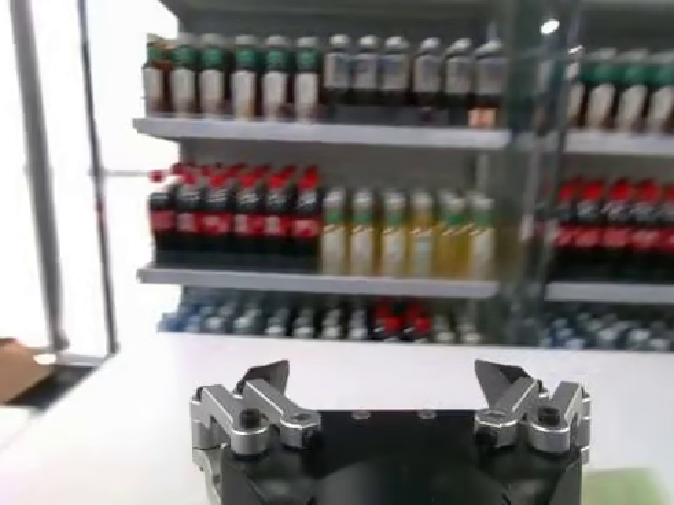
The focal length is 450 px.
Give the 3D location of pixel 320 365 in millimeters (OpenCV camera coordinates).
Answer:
(-19, 133, 531)

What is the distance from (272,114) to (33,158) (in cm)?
121.4

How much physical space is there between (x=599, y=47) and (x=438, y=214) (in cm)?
71.7

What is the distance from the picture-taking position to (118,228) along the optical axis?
5.952ft

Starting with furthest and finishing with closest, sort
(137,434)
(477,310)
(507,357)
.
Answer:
(477,310)
(507,357)
(137,434)

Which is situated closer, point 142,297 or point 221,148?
point 221,148

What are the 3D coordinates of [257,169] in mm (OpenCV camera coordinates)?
(-214, -225, 1237)

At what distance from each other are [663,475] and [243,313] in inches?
41.27

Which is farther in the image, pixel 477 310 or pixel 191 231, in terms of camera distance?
pixel 477 310

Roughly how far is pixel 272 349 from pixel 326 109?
0.70m

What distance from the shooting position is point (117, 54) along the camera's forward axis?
1.66 metres

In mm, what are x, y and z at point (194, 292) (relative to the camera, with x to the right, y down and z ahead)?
(-432, 123, 1392)

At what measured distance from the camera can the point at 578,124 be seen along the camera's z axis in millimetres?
1072

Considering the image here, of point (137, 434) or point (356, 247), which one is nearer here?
point (137, 434)

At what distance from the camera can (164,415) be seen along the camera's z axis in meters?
0.43

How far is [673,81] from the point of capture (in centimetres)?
102.9

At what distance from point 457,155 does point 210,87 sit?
0.74 meters

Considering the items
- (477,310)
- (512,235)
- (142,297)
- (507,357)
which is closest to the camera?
(507,357)

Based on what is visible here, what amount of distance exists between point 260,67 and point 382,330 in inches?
27.89

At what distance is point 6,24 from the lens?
1.68m

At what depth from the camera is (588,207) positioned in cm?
107.7

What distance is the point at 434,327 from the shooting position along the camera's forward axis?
1212 mm

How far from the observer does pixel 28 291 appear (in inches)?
76.37
